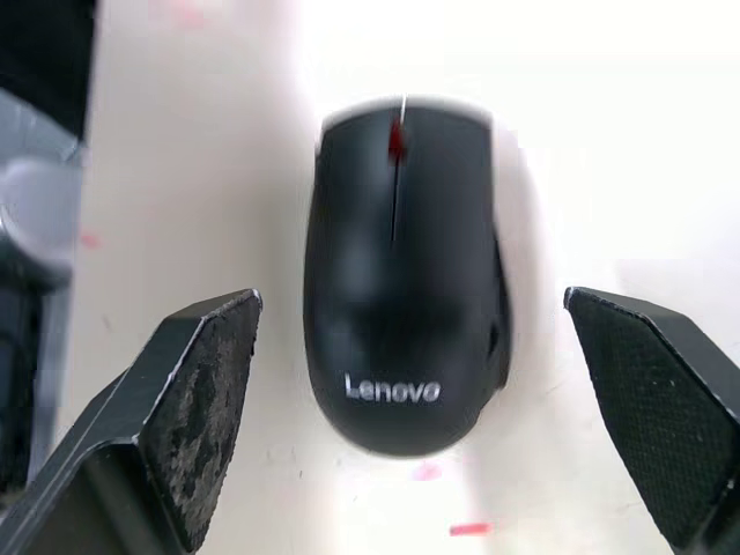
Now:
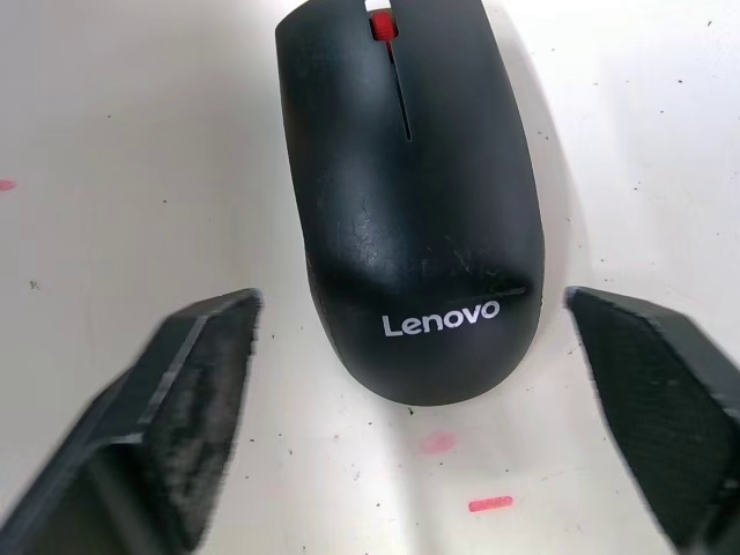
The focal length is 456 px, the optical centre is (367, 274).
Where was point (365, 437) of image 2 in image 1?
[365, 463]
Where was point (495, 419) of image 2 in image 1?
[477, 454]
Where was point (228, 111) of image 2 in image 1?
[271, 189]
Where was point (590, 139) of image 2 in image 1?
[564, 221]
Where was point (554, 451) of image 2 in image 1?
[528, 485]
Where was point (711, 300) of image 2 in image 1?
hidden
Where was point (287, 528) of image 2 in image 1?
[292, 540]
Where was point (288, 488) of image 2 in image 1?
[296, 504]
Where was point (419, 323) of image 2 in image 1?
moved
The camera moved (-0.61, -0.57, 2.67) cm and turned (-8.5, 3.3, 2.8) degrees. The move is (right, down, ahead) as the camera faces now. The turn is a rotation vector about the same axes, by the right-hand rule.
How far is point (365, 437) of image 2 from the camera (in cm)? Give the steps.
Same point in image 1: (365, 463)
Lens distortion: small
Without the rotation = (365, 463) rotated by (8.5, -3.3, -2.8) degrees = (347, 389)
Disparity in y = 389 - 437 = -48 px
Pixels from centre = 389 - 274 = 115 px
Depth = (focal length * move down - pixels from centre * move ahead) / disparity = (456 * (-0.57) - 115 * 2.67) / (-48) = (-259.92 - 307.05) / (-48) = -566.97 / (-48) = 11.8 cm
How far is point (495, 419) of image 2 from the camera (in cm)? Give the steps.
Same point in image 1: (477, 454)
Lens distortion: small
Without the rotation = (477, 454) rotated by (8.5, -3.3, -2.8) degrees = (452, 373)
Disparity in y = 373 - 419 = -46 px
Pixels from centre = 373 - 274 = 99 px
Depth = (focal length * move down - pixels from centre * move ahead) / disparity = (456 * (-0.57) - 99 * 2.67) / (-46) = (-259.92 - 264.33) / (-46) = -524.25 / (-46) = 11.4 cm
